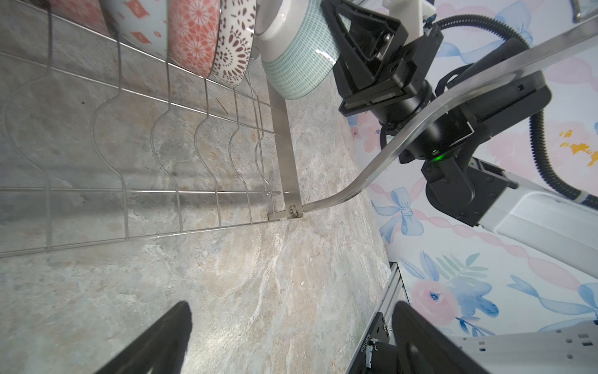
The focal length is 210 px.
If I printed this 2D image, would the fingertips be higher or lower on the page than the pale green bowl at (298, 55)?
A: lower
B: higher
A
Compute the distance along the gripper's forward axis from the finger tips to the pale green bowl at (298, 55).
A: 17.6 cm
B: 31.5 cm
A
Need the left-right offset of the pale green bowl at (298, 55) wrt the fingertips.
right by 0.7 cm
